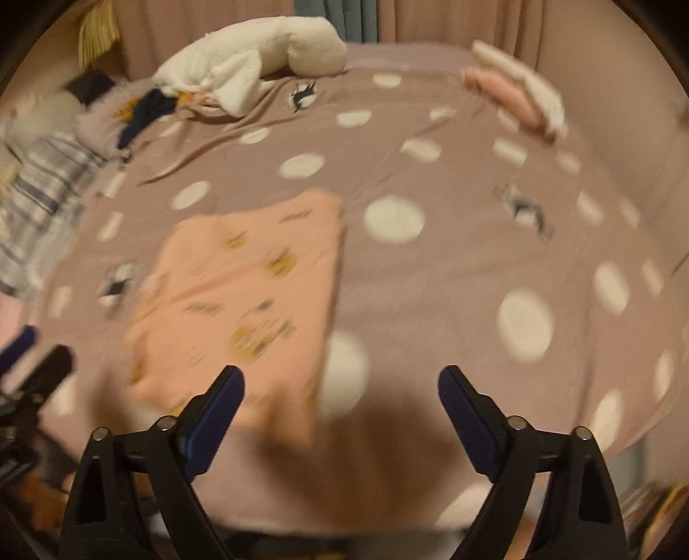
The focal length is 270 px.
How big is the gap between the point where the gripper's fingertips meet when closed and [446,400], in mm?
52

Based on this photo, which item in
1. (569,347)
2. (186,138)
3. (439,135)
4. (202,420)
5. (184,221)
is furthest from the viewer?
(186,138)

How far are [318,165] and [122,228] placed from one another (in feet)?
0.996

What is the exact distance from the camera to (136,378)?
15.4 cm

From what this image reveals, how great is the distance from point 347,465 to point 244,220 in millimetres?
229

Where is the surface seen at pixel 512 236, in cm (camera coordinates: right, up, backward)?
(15.3, 5.3, -20.7)

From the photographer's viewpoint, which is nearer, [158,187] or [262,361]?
[262,361]

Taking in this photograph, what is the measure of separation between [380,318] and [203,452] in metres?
0.141

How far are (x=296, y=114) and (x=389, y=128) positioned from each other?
0.619 ft

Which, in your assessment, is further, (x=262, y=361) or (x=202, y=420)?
(x=262, y=361)

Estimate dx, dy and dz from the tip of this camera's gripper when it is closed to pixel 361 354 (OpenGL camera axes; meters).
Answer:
(0.009, -0.005, -0.051)

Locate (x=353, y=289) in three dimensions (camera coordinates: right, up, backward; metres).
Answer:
(0.005, 0.003, -0.192)

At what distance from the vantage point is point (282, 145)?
0.339 metres

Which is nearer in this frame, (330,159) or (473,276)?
(473,276)

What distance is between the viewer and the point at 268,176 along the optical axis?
28.7 centimetres

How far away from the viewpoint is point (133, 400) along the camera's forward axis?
14.3 centimetres

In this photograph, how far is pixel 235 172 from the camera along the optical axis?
0.305m

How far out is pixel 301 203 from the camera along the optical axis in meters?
0.244

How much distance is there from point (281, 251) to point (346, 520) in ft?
0.682

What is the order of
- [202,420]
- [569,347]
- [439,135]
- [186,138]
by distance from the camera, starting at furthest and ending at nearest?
[186,138], [439,135], [569,347], [202,420]

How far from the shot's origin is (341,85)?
0.415 meters

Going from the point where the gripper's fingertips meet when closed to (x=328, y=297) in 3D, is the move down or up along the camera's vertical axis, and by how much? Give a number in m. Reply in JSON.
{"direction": "up", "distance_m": 0.035}

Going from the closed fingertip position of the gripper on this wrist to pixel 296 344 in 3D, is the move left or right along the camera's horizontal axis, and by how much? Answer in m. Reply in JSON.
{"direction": "left", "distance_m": 0.033}

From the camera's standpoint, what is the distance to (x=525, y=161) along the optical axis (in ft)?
0.938

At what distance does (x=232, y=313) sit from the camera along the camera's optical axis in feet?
0.596

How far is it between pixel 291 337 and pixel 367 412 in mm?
71

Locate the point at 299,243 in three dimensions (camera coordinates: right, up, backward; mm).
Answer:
(-38, 42, -217)
